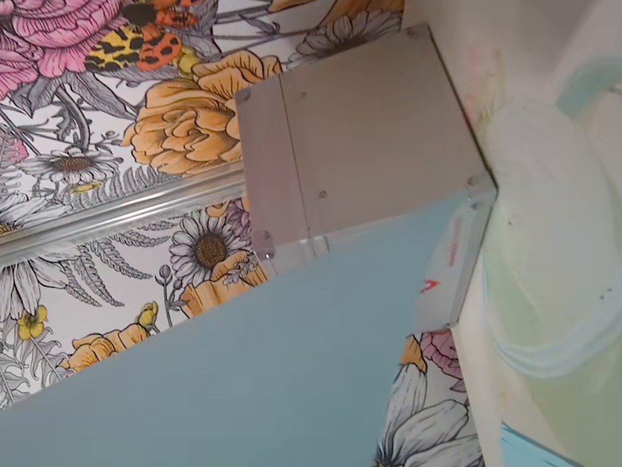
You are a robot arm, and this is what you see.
Find the distance between point x=449, y=170 and the camera.
Options: 35 cm | 59 cm
35 cm
Which is farther from the spot the photo was taken from, point x=466, y=445 or point x=264, y=124?
Options: point x=264, y=124 | point x=466, y=445
point x=466, y=445
Next: point x=277, y=177 or point x=283, y=39, which is closer to the camera?
Options: point x=283, y=39 | point x=277, y=177
point x=277, y=177
Find the difference in distance from the camera, point x=359, y=214 versus point x=575, y=276.
Options: 18 cm | 4 cm | 9 cm | 2 cm
9 cm
Distance between point x=283, y=39 and point x=575, y=276 please
Options: 30 cm | 320 cm | 67 cm | 146 cm
30 cm
Any idea how far point x=264, y=124 is from point x=359, y=214?
Options: 29 cm | 7 cm | 18 cm | 11 cm
11 cm
